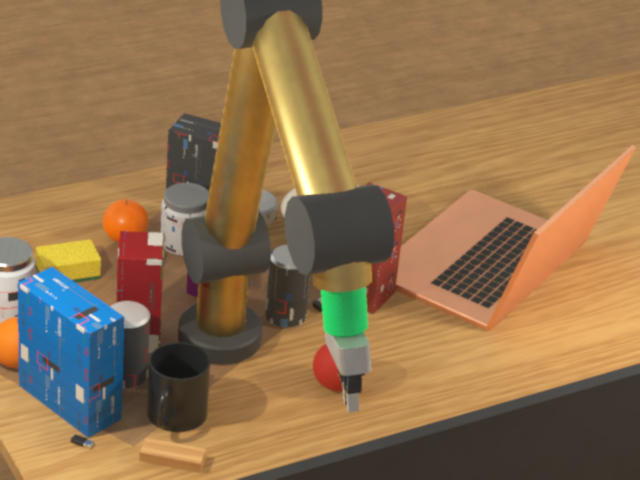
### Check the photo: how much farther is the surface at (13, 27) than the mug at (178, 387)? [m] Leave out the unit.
2.33

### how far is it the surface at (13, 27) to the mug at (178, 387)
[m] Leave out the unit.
2.54

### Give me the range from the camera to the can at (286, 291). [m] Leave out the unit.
2.92

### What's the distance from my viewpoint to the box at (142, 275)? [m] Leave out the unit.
2.80

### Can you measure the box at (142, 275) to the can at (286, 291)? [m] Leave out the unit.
0.25

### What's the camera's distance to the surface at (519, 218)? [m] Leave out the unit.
3.27

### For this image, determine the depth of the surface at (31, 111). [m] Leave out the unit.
4.65

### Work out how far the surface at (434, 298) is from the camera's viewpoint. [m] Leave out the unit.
3.04

